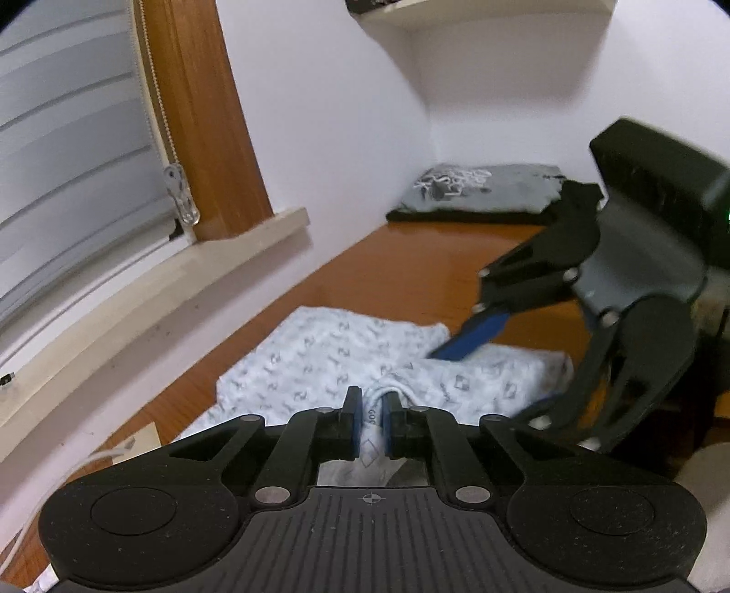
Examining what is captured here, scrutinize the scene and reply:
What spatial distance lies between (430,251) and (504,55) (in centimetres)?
50.5

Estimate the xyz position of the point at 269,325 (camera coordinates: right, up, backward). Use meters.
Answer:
(-0.122, -0.012, -0.407)

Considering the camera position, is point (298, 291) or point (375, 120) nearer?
point (298, 291)

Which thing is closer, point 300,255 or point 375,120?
point 300,255

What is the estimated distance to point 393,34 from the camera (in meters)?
0.570

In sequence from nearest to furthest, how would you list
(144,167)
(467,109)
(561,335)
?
(561,335) < (144,167) < (467,109)

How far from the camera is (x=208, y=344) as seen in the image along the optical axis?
398 mm

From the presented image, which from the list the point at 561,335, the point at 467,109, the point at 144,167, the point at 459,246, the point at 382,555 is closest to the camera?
the point at 382,555

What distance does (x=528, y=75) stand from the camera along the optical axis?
0.539 m

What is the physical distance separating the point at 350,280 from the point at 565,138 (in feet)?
1.834

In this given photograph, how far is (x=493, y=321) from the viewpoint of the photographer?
0.636 feet

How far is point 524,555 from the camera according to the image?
41 millimetres

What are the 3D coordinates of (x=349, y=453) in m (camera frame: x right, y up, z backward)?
(-0.006, -0.041, -0.097)

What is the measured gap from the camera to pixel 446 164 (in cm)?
72.4

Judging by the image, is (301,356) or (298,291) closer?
(301,356)

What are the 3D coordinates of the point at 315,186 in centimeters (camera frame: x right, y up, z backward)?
(-8.4, 19.4, -49.7)

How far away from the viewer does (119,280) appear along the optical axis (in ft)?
1.188

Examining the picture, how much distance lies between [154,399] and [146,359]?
4.8 cm

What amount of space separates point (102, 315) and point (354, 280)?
316mm

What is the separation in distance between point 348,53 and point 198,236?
429 millimetres

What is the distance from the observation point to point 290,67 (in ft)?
1.353

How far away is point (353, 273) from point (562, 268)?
0.339 metres

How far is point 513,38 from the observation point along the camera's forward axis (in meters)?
0.502
